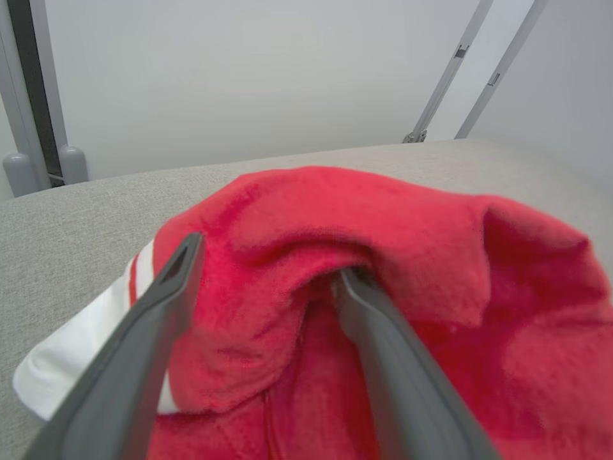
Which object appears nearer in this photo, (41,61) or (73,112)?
(41,61)

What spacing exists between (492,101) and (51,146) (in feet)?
3.729

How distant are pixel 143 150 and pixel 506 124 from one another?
985 millimetres

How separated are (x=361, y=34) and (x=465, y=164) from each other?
0.403 meters

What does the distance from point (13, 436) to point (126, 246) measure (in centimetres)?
13.2

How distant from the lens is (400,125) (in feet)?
3.552

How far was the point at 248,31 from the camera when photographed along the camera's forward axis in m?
0.560

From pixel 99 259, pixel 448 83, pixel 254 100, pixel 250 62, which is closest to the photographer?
pixel 99 259

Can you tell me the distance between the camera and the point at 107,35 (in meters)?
0.430

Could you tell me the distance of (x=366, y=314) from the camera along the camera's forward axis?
7.9 cm

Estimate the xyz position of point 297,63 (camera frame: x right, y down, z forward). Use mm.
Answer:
(-20, -362, 672)

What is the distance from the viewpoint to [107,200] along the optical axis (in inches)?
10.51

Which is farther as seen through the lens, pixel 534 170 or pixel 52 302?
pixel 534 170

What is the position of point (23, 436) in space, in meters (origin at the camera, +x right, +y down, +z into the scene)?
(-0.137, 0.101, 0.130)

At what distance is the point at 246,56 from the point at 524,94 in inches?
30.70

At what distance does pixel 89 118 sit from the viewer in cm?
48.8

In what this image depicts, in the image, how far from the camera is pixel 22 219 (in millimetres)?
231

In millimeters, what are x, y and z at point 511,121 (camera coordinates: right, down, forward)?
(582, -311, 938)

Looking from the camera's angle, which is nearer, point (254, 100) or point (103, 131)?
point (103, 131)

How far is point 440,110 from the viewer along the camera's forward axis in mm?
1104

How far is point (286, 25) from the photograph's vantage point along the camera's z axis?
59.8 cm

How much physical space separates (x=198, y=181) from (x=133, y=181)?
2.69 inches

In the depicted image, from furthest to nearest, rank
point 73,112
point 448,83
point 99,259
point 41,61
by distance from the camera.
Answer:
point 448,83 → point 73,112 → point 41,61 → point 99,259
